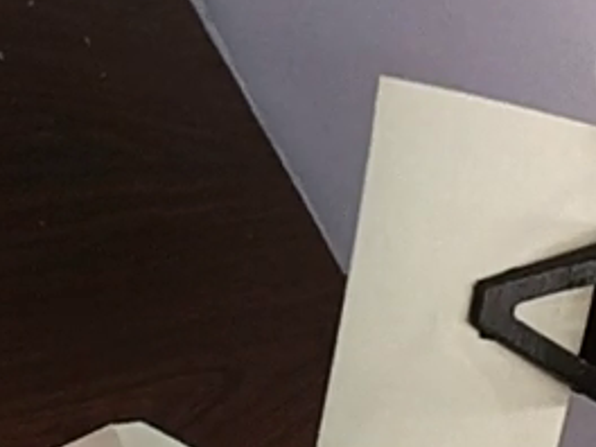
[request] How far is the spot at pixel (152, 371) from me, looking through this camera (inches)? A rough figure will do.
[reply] About 18 in.
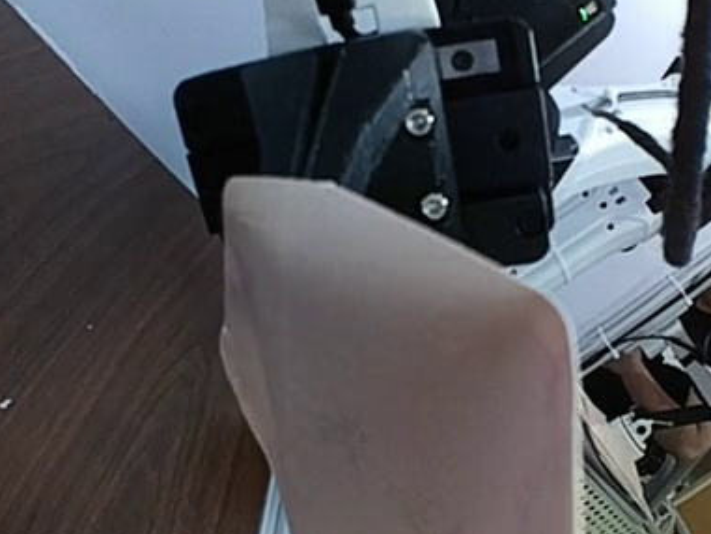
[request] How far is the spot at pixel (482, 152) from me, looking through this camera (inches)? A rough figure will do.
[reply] About 7 in.
